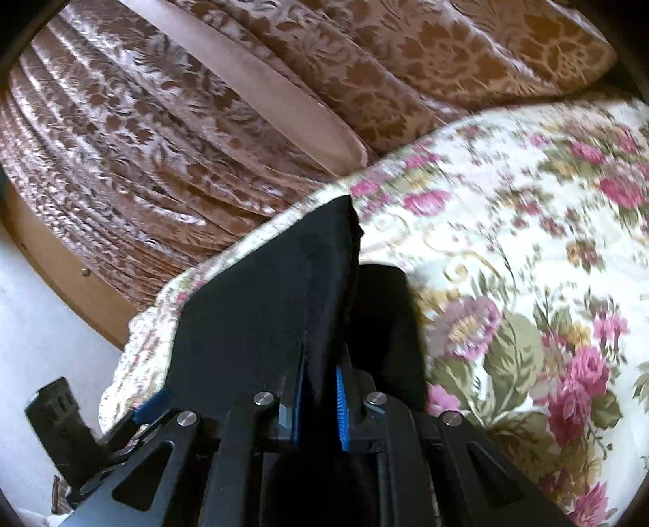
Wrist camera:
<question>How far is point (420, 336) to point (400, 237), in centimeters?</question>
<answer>Approx. 13 cm.</answer>
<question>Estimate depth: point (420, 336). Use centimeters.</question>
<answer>Approx. 17 cm.</answer>
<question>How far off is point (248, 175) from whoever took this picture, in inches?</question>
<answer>Approx. 21 in.</answer>
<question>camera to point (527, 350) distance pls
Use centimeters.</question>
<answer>Approx. 11 cm.</answer>
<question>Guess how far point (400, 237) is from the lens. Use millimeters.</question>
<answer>Approx. 263 mm.</answer>
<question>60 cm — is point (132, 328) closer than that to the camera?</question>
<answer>No.</answer>
